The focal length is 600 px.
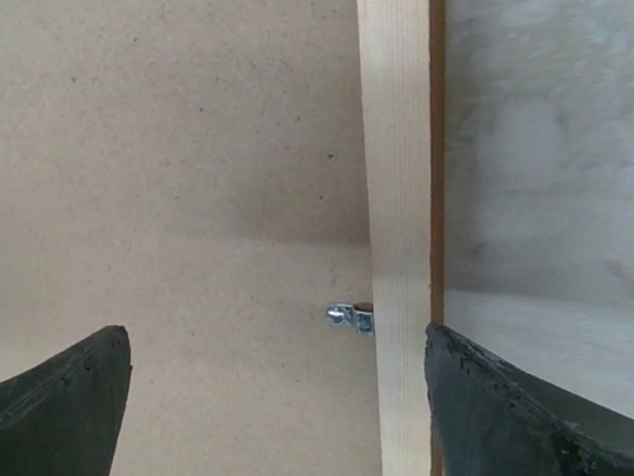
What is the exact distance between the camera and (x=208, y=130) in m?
0.169

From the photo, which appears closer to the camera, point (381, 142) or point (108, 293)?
point (381, 142)

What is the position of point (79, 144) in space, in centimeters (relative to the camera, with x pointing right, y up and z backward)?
(-7.6, 3.0, -18.7)

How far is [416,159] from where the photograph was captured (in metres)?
0.146

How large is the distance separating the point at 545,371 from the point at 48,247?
0.561 feet

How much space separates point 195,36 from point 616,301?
12.8 centimetres

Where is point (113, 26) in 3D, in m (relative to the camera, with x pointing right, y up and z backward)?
(-0.057, 0.059, -0.164)

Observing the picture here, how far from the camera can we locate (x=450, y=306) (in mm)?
171

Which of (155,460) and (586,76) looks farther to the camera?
(155,460)

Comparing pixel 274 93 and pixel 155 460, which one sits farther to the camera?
pixel 155 460

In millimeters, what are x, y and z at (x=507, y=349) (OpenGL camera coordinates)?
(53, -31, -171)

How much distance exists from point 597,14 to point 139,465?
0.775 feet

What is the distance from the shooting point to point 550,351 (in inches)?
6.56

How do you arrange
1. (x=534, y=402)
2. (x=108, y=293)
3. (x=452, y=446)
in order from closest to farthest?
(x=534, y=402) → (x=452, y=446) → (x=108, y=293)

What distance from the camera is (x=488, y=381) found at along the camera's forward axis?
105 mm

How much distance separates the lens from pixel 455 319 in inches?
6.76

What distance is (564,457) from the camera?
3.05 inches

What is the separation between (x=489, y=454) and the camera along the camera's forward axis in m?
0.104

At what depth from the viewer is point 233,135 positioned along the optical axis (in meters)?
0.167

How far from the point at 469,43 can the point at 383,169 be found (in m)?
0.035

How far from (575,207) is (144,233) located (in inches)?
5.06

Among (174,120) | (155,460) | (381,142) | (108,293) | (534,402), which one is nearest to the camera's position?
(534,402)

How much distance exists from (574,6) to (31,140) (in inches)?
6.44
